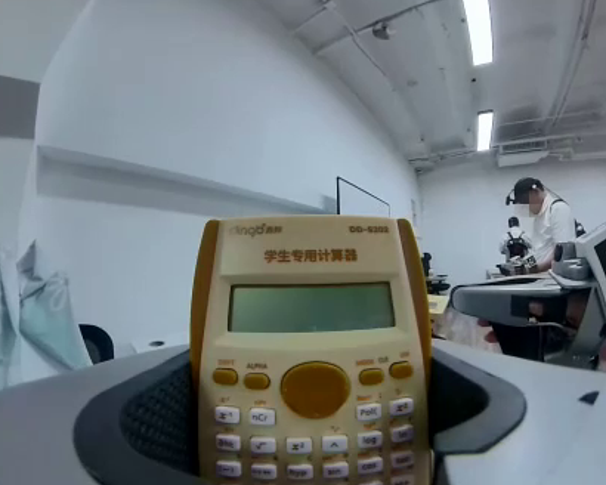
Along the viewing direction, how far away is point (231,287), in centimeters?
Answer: ~7.7 cm
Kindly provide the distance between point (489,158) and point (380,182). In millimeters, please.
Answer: ~3496 mm
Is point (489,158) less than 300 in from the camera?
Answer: Yes
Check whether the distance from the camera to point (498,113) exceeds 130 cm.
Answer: Yes
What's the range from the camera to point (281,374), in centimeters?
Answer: ~6.6 cm
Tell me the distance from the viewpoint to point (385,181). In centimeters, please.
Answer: ~299.7 cm
